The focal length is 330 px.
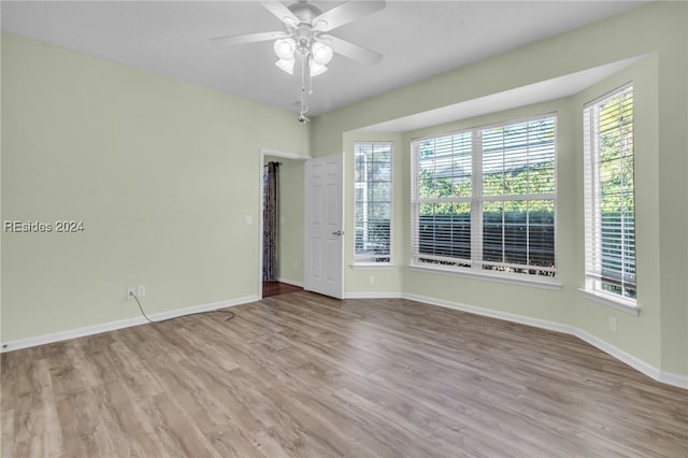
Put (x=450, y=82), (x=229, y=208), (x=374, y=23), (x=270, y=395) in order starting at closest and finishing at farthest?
1. (x=270, y=395)
2. (x=374, y=23)
3. (x=450, y=82)
4. (x=229, y=208)

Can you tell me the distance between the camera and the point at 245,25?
9.12 feet

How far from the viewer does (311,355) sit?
114 inches

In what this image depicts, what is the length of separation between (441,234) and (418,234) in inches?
13.9

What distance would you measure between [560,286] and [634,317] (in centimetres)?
83

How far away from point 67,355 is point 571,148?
5188mm

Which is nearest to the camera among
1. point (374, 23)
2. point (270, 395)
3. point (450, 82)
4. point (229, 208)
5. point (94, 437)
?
point (94, 437)

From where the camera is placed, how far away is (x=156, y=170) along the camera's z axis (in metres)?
3.83

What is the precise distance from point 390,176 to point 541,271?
2340 mm

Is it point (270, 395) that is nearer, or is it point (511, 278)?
point (270, 395)

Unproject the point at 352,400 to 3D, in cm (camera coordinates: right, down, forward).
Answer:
(5, 112, 217)

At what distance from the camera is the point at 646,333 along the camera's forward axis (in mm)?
2584

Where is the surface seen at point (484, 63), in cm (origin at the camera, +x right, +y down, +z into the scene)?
(146, -172, 346)

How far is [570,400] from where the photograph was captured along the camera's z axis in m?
2.18

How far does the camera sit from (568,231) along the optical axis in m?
3.50

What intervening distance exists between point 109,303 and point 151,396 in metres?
1.78

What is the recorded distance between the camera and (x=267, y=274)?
20.8 ft

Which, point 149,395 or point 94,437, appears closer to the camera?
point 94,437

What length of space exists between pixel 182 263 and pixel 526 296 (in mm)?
4063

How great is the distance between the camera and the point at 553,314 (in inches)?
140

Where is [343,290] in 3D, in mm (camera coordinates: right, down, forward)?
(-8, 911, 4891)

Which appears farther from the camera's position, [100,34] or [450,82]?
[450,82]

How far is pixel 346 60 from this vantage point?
3.47 m
